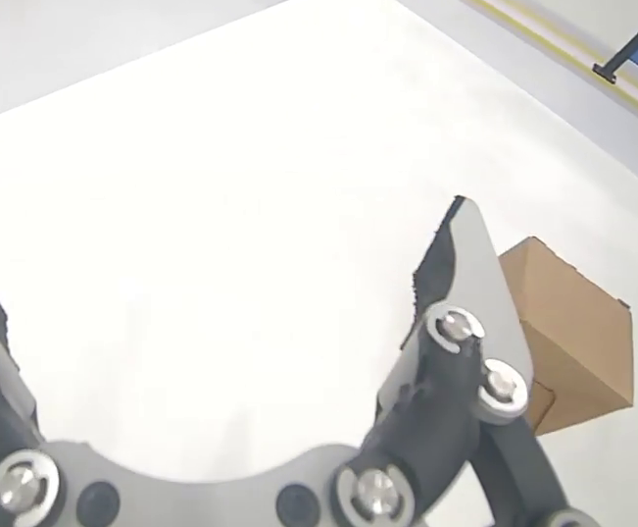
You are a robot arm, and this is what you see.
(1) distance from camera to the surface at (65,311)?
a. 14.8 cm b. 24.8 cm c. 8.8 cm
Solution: b
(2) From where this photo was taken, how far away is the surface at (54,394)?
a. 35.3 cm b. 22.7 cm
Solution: b
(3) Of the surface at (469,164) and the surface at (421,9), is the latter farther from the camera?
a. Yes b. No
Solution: a
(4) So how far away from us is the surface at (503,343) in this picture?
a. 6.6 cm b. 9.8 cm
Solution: b
